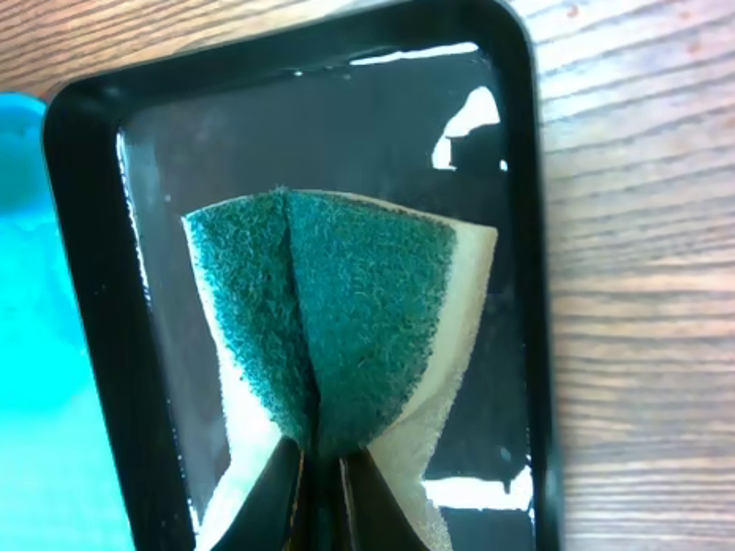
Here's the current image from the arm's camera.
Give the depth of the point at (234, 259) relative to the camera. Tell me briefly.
From the viewpoint of this photo, the point at (234, 259) is 9.1 centimetres away.
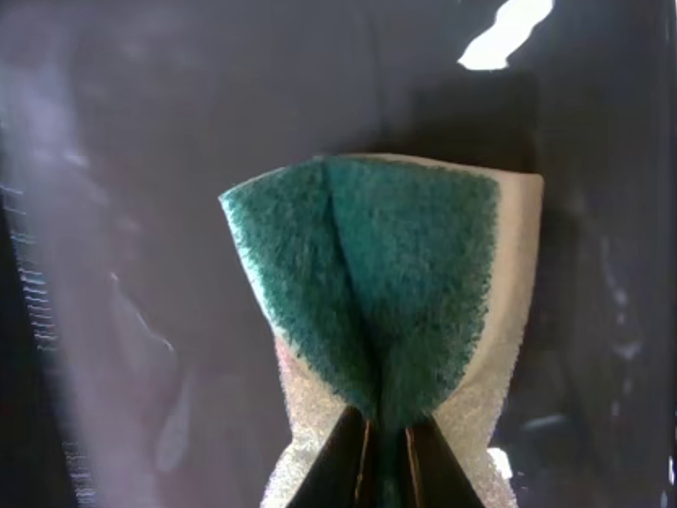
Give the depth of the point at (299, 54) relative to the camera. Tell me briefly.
From the viewpoint of this photo, the point at (299, 54) is 12.3 centimetres away.
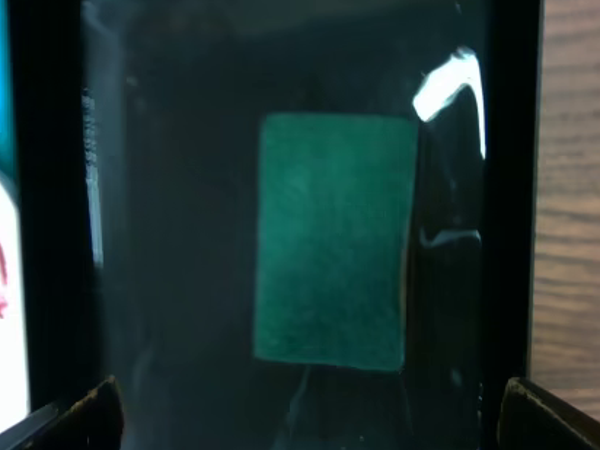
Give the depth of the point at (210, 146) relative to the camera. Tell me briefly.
From the viewpoint of this photo, the point at (210, 146) is 20.3 centimetres away.
